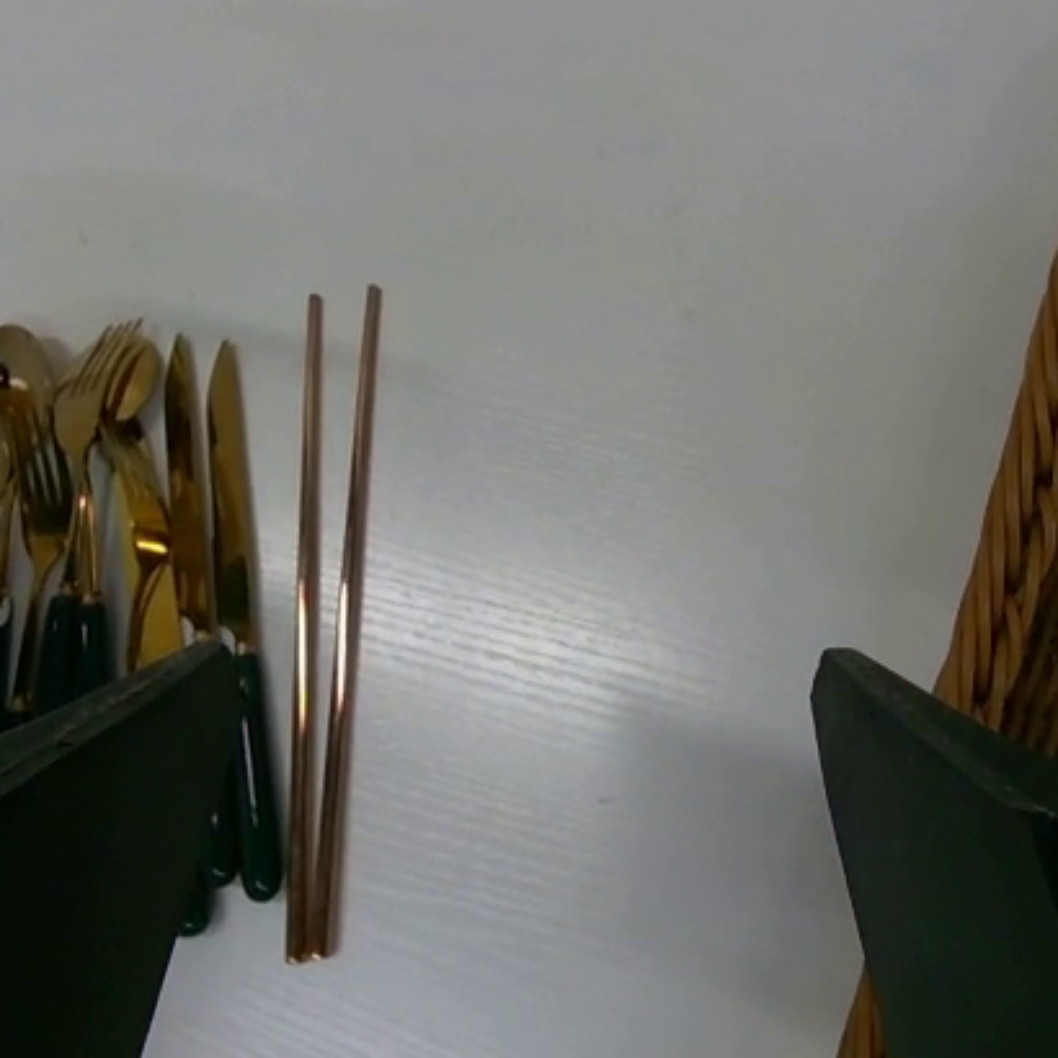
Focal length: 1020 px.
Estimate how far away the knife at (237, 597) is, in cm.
35.6
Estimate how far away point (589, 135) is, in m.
0.351
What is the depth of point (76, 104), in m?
0.405
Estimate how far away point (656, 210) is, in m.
0.341
